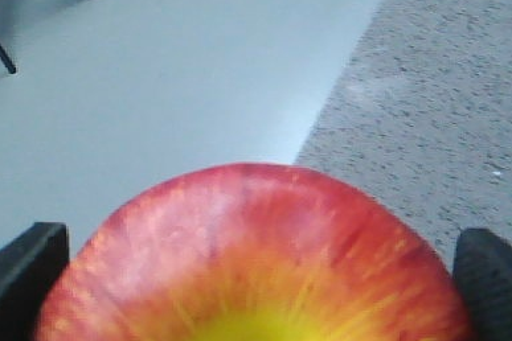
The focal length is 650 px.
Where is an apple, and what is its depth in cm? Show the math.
Pixel: (250, 305)
Opposite edges: (42, 305), (463, 305)
Size in pixels = 463 − 42 = 421 px
Actual size ≈ 6.2 cm
Distance = focal length × actual size ÷ size in pixels = 650 × 6.2 ÷ 421 = 9.6 cm
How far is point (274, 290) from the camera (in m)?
0.092
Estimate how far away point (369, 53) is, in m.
0.519
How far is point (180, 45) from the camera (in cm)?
168.2
